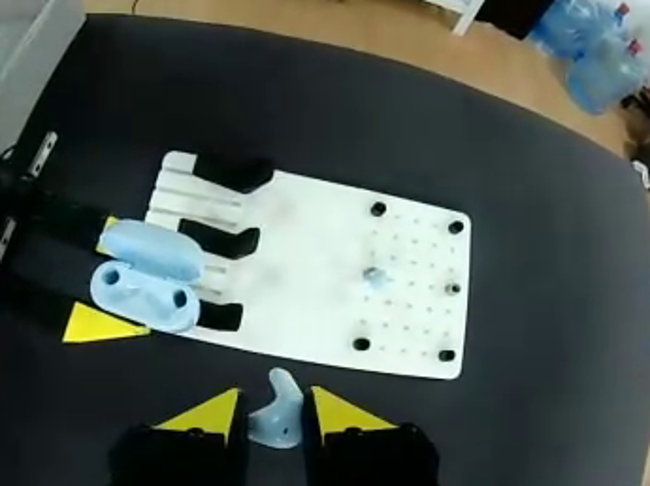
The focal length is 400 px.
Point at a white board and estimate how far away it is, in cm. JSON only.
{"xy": [306, 294], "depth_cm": 32.7}
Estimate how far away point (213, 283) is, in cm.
32.1
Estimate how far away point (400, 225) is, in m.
0.353
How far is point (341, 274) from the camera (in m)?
0.335
